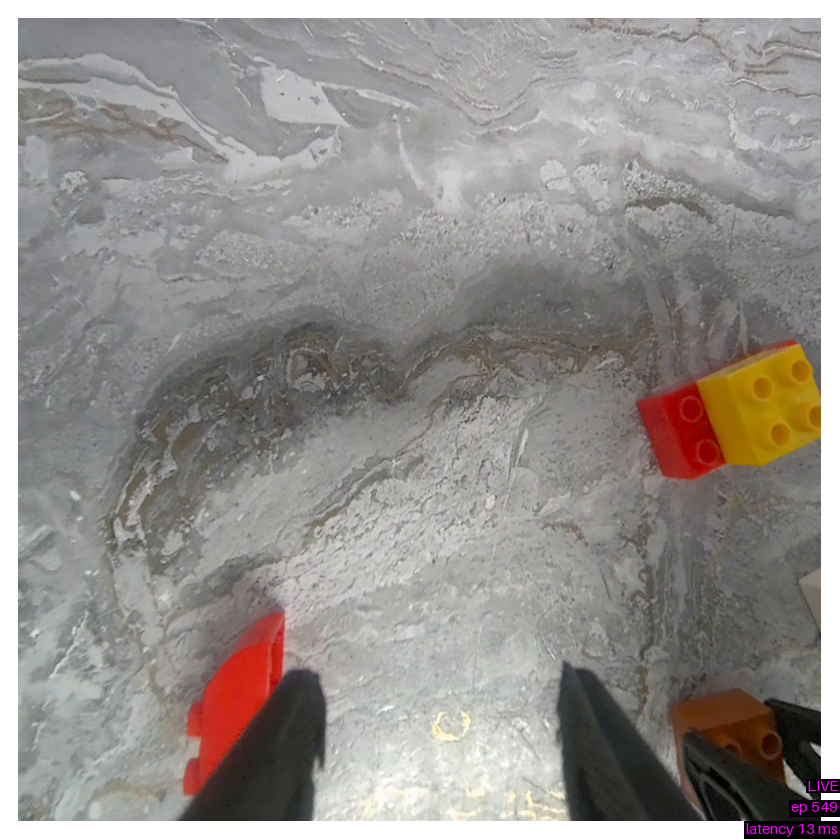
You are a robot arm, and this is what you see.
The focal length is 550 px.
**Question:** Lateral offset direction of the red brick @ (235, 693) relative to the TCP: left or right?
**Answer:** left

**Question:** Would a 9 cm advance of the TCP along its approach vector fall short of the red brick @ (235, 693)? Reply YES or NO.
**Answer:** NO

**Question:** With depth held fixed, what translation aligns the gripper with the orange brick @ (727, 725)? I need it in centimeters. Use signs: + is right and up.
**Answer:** (10.2, -10.1)

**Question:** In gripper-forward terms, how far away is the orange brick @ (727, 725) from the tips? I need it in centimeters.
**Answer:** 6.3

